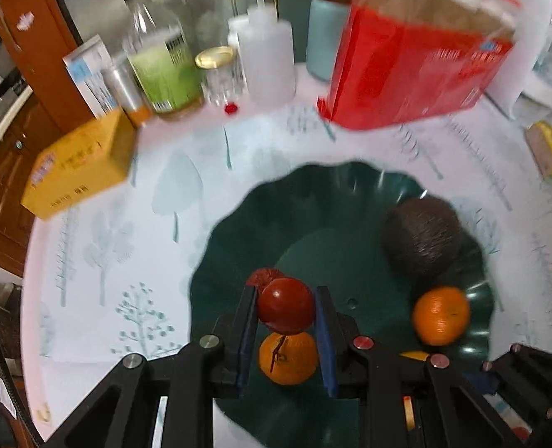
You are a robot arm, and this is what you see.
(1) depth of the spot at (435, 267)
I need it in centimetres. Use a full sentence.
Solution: In camera coordinates, the spot at (435, 267) has a depth of 15.1 centimetres.
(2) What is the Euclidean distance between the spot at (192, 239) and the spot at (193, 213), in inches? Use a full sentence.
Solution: The distance separating the spot at (192, 239) and the spot at (193, 213) is roughly 1.1 inches.
